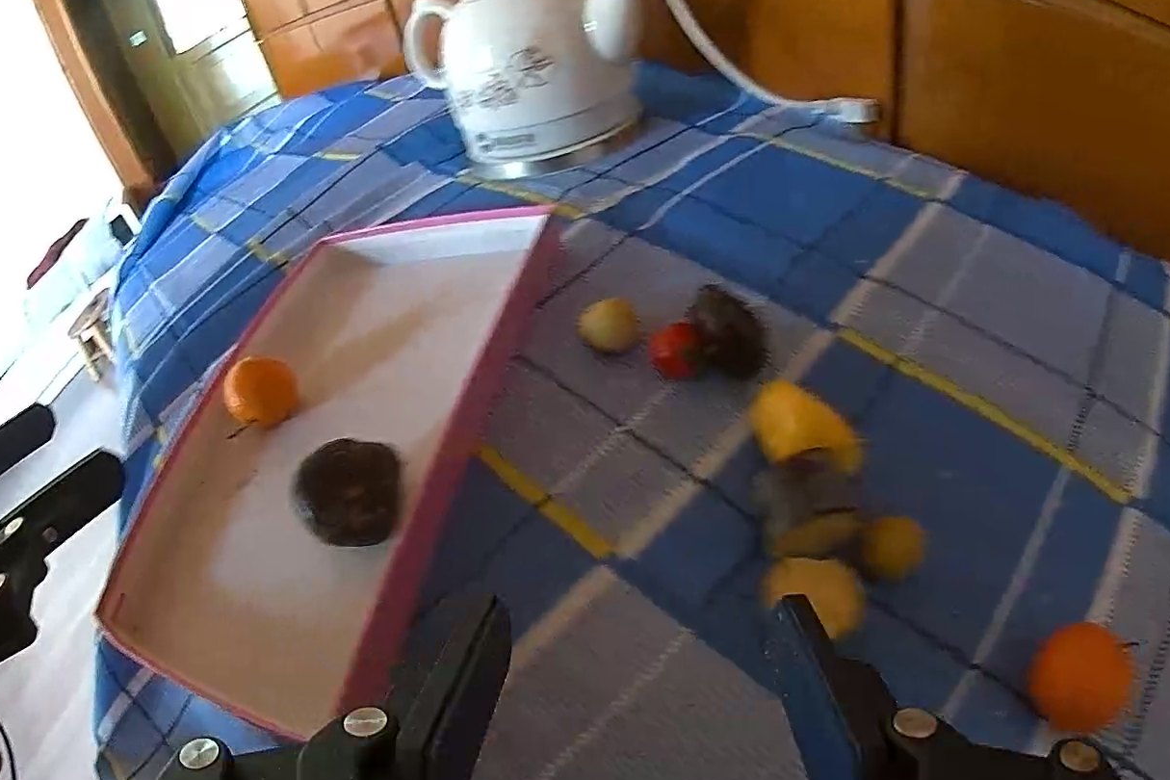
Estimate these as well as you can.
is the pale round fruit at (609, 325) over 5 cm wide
no
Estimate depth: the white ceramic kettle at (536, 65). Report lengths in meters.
Somewhere near 0.348 m.
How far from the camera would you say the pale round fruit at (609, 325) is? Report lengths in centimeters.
I'd say 27.1 cm.
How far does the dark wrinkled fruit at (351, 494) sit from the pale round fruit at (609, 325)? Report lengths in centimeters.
Estimated: 13.8 cm.
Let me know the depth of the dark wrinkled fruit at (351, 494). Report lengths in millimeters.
The camera is 223 mm from the dark wrinkled fruit at (351, 494).
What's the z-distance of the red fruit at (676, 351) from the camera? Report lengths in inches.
10.1 in, roughly.
